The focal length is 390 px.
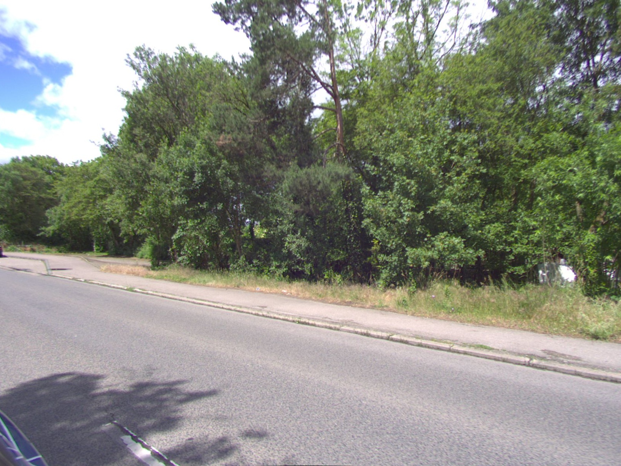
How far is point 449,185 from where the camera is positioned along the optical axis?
30.1 ft

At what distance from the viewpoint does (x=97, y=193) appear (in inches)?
1494

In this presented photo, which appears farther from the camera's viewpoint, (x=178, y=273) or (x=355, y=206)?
(x=178, y=273)

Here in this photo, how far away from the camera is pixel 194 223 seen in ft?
57.5

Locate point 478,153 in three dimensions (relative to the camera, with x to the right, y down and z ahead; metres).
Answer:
(4.06, -1.87, 9.33)

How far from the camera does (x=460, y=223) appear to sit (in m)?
9.68

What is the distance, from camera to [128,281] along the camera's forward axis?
47.5ft

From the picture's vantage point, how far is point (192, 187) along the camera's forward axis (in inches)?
542

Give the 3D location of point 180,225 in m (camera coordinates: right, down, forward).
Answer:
(-6.28, -0.36, 18.72)

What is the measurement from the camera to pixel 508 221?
1333 centimetres

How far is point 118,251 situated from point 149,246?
347 inches

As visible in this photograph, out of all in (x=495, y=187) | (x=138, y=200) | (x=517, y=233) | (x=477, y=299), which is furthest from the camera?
(x=138, y=200)

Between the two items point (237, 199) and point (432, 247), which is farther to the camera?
point (237, 199)

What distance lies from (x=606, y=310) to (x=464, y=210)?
3.71m

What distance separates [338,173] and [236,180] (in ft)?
19.9

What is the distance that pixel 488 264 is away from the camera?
1151 centimetres

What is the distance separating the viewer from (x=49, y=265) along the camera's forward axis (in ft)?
77.8

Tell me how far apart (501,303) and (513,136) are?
5.71 m

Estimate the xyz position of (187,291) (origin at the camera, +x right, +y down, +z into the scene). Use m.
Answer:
(-3.75, 1.74, 11.86)

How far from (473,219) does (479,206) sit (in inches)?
50.4

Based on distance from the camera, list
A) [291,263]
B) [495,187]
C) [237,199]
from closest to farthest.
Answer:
[495,187]
[291,263]
[237,199]

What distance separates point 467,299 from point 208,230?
40.8 ft
